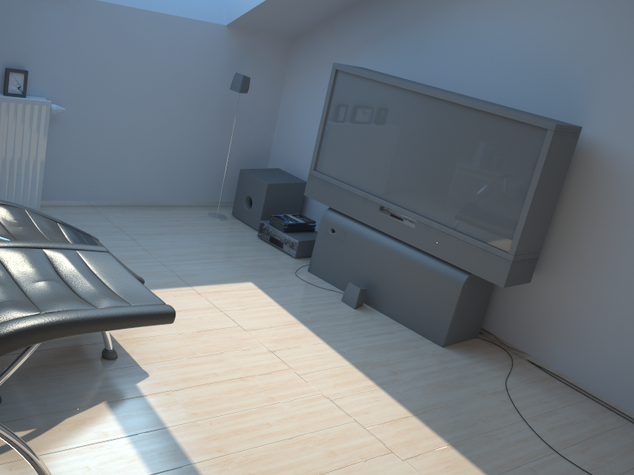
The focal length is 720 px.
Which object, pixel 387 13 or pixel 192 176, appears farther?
pixel 192 176

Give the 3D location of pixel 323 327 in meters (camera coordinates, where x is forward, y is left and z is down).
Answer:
(4.25, -0.04, 0.54)

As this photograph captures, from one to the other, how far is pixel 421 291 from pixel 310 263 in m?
0.97

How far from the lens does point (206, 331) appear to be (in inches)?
152

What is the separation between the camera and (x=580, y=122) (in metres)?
4.17

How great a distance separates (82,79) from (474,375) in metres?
3.34

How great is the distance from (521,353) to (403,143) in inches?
59.4

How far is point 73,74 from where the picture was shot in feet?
16.5

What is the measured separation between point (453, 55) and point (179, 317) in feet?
8.26

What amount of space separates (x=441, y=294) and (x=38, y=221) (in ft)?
7.65

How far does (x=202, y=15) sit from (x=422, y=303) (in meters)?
2.81

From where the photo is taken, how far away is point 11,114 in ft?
15.5

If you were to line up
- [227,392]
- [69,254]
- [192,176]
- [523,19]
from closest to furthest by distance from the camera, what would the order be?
[69,254] → [227,392] → [523,19] → [192,176]

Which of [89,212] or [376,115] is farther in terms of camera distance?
[89,212]

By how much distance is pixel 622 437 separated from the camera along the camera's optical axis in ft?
12.3

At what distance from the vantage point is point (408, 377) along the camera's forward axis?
387 cm

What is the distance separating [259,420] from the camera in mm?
3142

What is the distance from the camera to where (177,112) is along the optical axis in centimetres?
564

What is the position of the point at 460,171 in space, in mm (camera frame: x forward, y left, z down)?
(4270, -847, -389)

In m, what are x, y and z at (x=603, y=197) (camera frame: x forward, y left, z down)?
(4.08, -1.61, -0.22)

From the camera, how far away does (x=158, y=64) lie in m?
5.40

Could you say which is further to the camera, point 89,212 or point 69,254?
point 89,212

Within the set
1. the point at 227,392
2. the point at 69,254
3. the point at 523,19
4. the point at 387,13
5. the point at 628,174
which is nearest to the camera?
the point at 69,254
